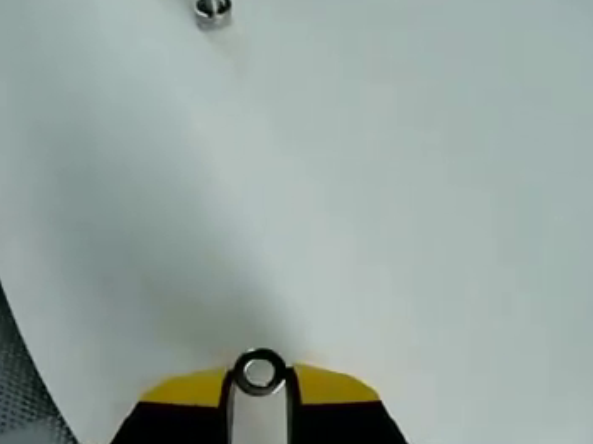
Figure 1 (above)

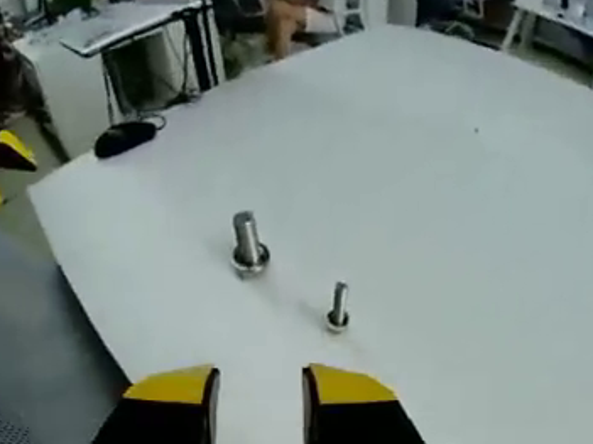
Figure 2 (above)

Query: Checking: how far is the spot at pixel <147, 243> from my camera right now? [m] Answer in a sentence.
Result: From the lens, the spot at pixel <147, 243> is about 0.382 metres away.
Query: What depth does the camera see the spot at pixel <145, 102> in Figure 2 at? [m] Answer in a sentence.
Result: As far as I can tell, the spot at pixel <145, 102> in Figure 2 is 2.843 metres from the camera.
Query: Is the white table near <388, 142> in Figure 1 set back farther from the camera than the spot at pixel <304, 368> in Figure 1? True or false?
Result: True.
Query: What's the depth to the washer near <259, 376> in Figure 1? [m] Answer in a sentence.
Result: From where the picture was taken, the washer near <259, 376> in Figure 1 is about 0.128 metres away.
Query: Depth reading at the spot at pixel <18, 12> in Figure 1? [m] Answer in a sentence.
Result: The camera is separated from the spot at pixel <18, 12> in Figure 1 by 0.166 metres.
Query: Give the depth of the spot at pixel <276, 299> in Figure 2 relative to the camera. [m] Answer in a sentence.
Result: From where the picture was taken, the spot at pixel <276, 299> in Figure 2 is about 0.327 metres away.
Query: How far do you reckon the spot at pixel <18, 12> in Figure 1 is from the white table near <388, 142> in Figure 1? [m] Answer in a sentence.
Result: The direct distance between the spot at pixel <18, 12> in Figure 1 and the white table near <388, 142> in Figure 1 works out to 0.267 metres.
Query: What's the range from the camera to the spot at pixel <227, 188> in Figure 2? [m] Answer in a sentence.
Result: The estimated depth of the spot at pixel <227, 188> in Figure 2 from the camera is 0.453 metres.
